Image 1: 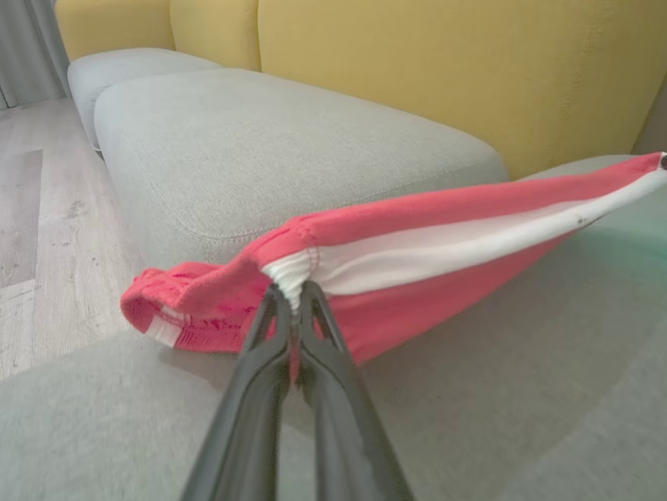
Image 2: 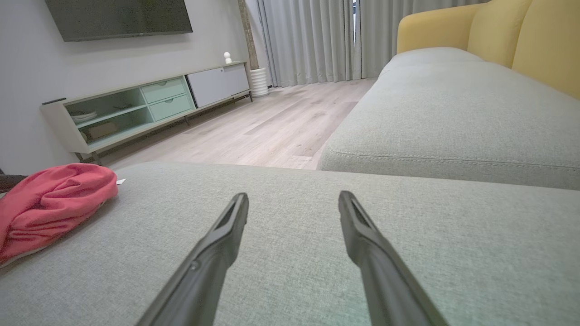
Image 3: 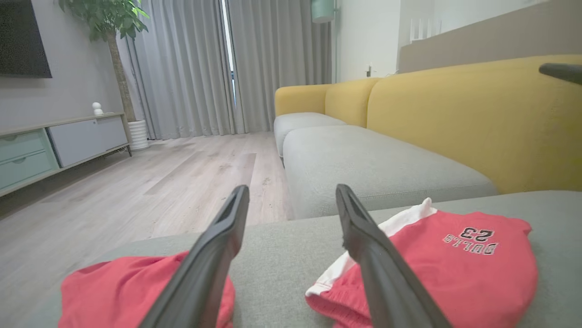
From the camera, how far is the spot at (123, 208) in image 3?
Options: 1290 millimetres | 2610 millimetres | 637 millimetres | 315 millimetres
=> 1290 millimetres
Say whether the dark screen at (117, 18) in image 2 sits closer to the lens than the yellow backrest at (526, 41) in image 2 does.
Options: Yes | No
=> No
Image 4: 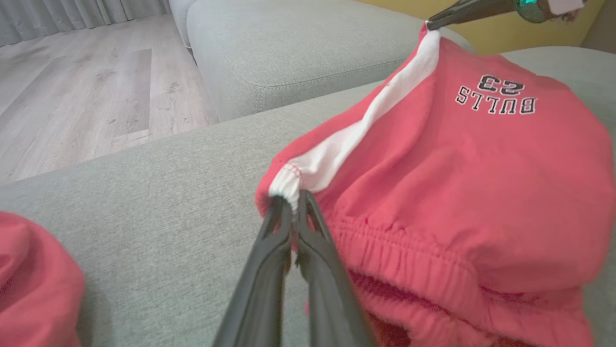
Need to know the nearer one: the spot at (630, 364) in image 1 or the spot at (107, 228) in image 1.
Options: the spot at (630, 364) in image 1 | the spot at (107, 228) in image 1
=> the spot at (630, 364) in image 1
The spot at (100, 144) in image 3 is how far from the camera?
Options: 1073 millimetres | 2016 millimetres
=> 2016 millimetres
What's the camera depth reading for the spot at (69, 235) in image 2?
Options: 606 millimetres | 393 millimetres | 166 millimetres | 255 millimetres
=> 255 millimetres
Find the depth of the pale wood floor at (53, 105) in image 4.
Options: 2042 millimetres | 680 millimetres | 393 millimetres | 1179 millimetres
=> 1179 millimetres
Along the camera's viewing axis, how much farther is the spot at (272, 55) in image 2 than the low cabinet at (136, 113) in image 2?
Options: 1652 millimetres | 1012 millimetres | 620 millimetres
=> 1652 millimetres
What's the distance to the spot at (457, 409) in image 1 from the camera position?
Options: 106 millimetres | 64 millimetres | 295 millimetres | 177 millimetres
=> 177 millimetres
